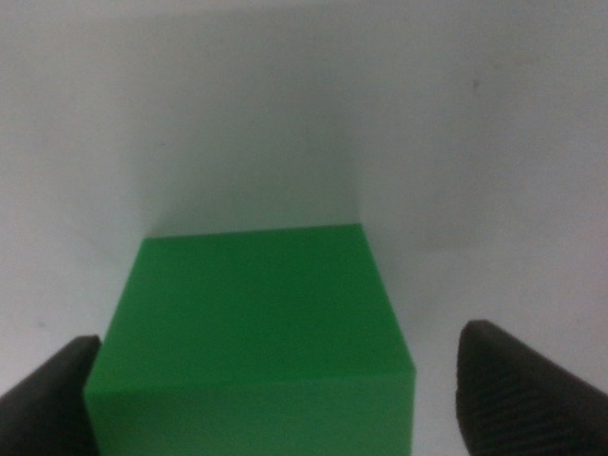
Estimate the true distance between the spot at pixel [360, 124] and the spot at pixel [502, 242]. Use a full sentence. The distance of the spot at pixel [360, 124] from the spot at pixel [502, 242] is about 4 cm.
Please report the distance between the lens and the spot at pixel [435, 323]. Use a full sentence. In this image, the depth of the spot at pixel [435, 323] is roughly 14 cm.
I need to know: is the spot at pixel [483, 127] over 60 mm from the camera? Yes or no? Yes.
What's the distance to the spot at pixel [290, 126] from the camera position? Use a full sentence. From where the picture was taken, the spot at pixel [290, 126] is about 12 cm away.
